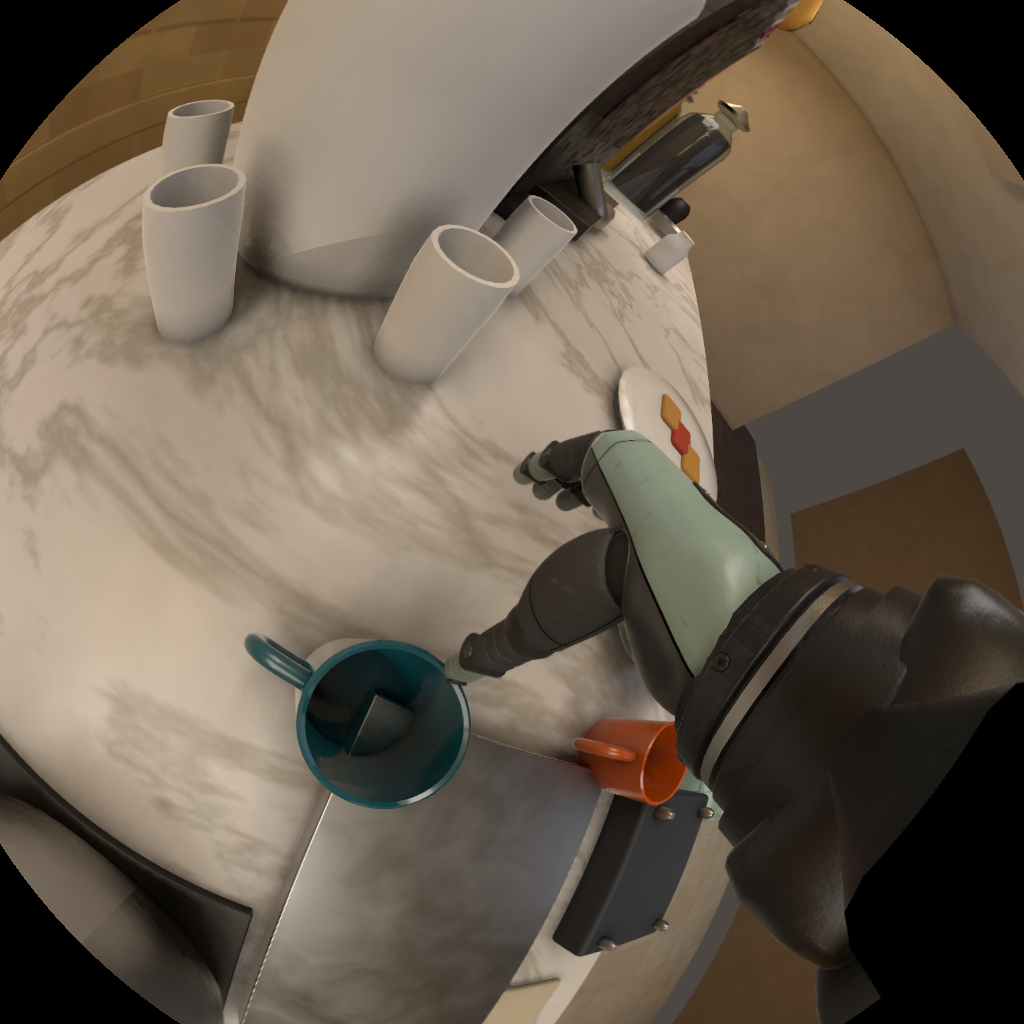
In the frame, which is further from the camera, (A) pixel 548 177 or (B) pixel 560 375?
(A) pixel 548 177

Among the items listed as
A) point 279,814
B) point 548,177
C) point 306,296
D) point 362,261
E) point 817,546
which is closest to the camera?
point 279,814

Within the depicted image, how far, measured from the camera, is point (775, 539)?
3743 mm

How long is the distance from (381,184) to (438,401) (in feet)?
0.667

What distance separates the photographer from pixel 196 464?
19.2cm

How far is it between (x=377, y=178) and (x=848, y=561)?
18.784ft

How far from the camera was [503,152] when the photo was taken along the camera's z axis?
192 mm

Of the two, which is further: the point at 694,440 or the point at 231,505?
the point at 694,440

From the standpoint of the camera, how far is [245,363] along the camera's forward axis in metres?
0.228

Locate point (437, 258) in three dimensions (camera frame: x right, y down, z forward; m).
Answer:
(-0.050, -0.171, 0.204)

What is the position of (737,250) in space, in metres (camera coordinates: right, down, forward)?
(1.942, -2.253, 2.179)

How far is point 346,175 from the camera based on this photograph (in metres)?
0.167

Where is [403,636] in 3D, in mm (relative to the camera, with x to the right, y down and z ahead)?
(-79, 91, 251)

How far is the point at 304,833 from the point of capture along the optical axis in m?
0.152

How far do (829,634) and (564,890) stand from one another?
16.68 inches

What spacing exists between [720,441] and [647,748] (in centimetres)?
373.9

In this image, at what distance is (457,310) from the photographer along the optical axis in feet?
0.773

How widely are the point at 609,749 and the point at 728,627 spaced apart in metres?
0.247

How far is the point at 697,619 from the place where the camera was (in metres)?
0.067

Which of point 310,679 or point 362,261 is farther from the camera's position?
point 362,261

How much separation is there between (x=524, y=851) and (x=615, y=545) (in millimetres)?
297

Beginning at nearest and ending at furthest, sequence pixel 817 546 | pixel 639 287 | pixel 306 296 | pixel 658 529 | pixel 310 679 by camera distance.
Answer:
1. pixel 658 529
2. pixel 310 679
3. pixel 306 296
4. pixel 639 287
5. pixel 817 546

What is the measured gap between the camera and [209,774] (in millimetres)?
137
